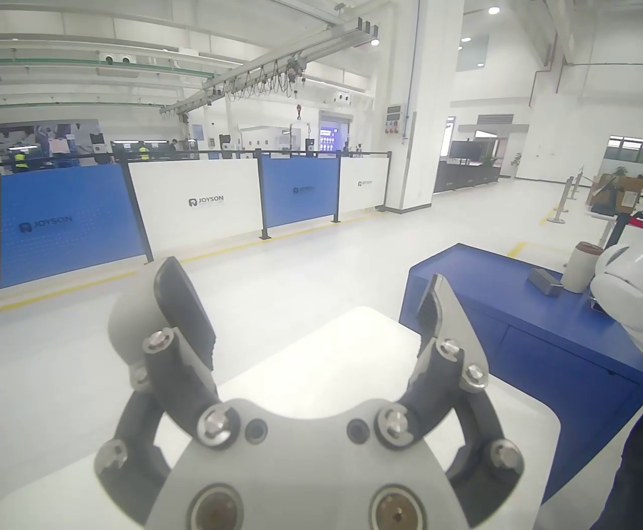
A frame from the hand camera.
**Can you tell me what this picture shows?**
A two-fingered gripper is held over a white surface in a bright industrial hall, with a blue cabinet to the right and blue and white barrier panels behind.

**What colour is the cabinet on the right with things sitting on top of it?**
Dark blue

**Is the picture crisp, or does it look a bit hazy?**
It looks a bit hazy and soft, though the hall is brightly lit.

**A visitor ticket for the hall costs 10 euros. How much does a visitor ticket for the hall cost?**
A visitor ticket costs 10 euros.

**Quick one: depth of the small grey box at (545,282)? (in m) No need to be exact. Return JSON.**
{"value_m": 0.7}

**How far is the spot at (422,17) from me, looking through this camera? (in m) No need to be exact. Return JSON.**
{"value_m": 3.2}

